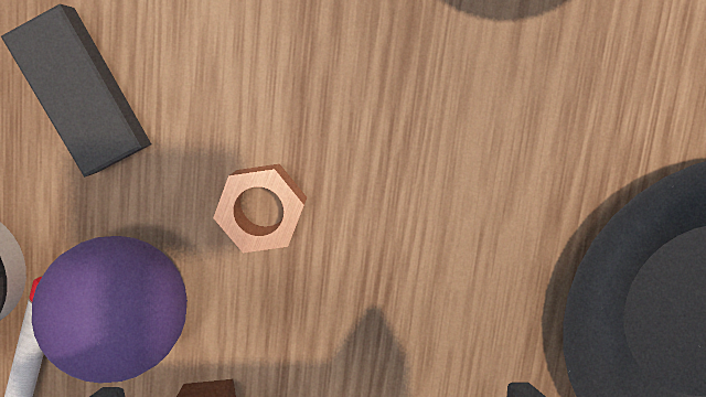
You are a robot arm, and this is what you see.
**Find the distance between the ball at (109, 309) and the camera. Give it in inches.**
The ball at (109, 309) appears at a camera distance of 8.4 in.

**depth from camera for the spot at (634, 379)
Give it in inches.**
Measured from the camera, the spot at (634, 379) is 10.5 in away.

**what's the real distance the spot at (241, 385) to the block at (76, 88)
Give it in inches.**
The actual distance between the spot at (241, 385) and the block at (76, 88) is close to 5.7 in.

